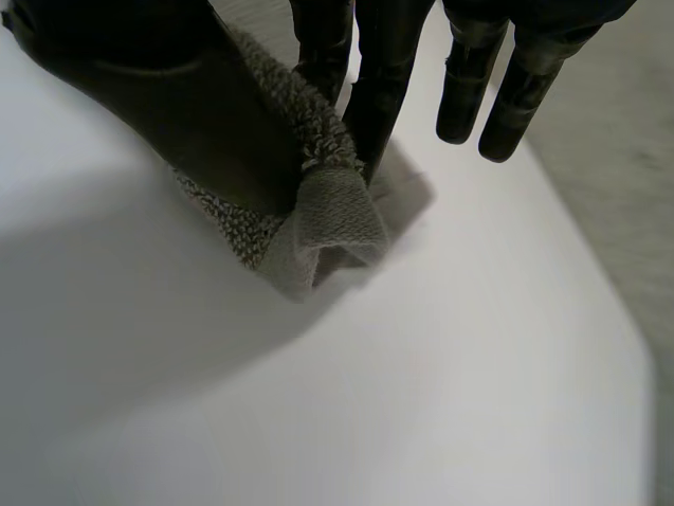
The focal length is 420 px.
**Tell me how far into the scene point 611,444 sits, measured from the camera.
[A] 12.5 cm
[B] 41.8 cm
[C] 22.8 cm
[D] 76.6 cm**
[B]

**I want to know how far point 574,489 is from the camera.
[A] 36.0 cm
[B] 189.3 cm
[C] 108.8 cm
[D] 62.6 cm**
[A]

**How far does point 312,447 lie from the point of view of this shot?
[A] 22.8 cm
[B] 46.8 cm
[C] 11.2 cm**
[A]

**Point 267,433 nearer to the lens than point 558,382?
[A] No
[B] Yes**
[B]

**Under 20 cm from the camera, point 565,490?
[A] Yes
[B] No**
[B]

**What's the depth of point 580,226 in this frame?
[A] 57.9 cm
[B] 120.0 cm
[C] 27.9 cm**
[A]

